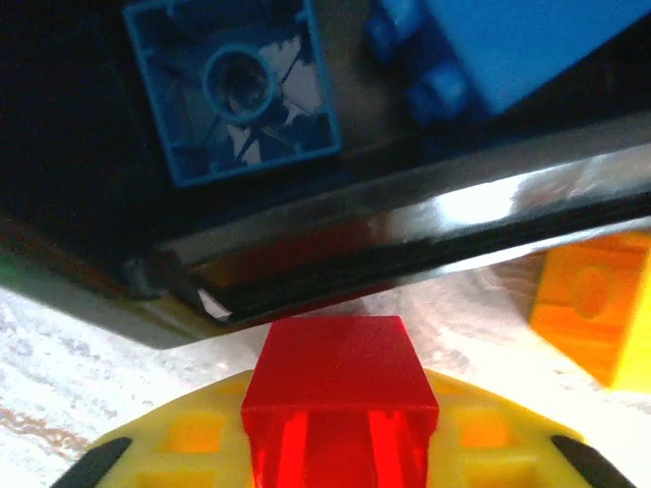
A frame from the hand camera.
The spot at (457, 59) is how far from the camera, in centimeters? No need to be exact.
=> 6 cm.
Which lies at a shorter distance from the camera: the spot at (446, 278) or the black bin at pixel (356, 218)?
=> The black bin at pixel (356, 218).
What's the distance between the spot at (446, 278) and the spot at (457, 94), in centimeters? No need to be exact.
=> 5 cm.
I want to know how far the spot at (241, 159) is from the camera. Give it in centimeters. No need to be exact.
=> 9 cm.
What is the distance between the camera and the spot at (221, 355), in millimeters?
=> 107 mm.
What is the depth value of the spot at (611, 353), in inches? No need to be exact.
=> 3 in.
